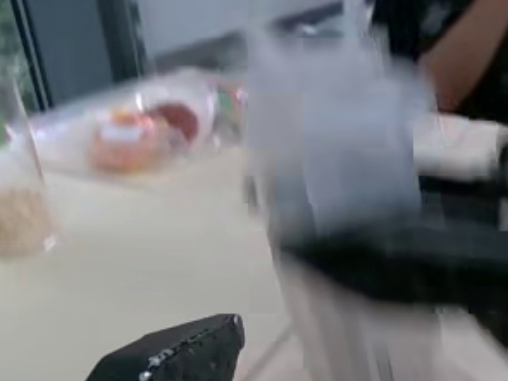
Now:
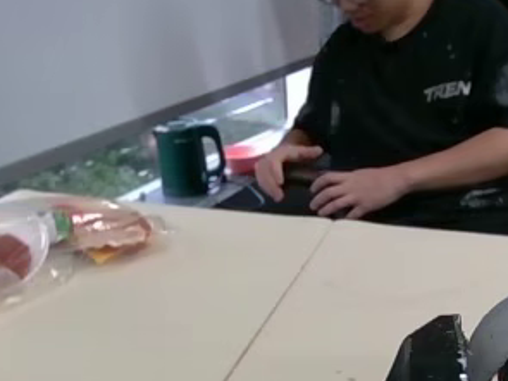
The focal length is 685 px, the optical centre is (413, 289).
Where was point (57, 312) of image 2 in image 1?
[218, 176]
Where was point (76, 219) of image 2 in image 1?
[237, 96]
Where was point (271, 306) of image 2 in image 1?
hidden
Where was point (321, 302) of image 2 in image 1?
hidden
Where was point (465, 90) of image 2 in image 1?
out of view
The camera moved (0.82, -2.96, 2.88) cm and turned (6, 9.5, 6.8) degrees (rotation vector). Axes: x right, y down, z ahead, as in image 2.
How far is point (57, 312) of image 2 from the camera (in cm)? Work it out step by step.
In image 1: (218, 176)
Lens distortion: small
Without the rotation = (218, 176) rotated by (-6, -9.5, -6.8) degrees = (82, 276)
Parallax in y = 276 − 312 = -36 px
Pixels from centre = 276 − 289 = -13 px
Depth = (focal length × move down − pixels from centre × move ahead) ÷ parallax = (685 × (-2.96) − (-13) × 2.88) ÷ (-36) = (-2027.6 − (-37.44)) ÷ (-36) = -1990.16 ÷ (-36) = 55.3 cm
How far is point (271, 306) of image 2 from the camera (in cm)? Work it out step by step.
In image 1: hidden, so can't triangulate
Depth by eye ≈ 57.1 cm
